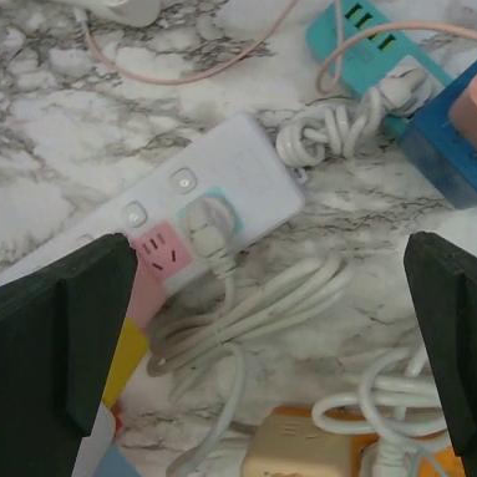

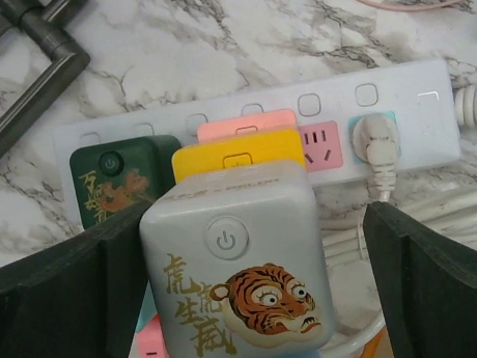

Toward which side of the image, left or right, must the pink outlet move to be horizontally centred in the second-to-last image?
right

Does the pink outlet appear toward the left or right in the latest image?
right

